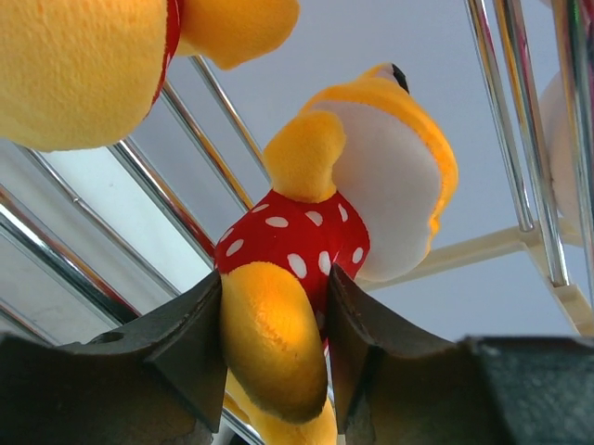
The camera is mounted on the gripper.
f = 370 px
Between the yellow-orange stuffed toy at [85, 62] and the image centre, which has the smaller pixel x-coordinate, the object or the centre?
the object
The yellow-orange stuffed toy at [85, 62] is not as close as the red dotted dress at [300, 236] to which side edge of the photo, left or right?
right
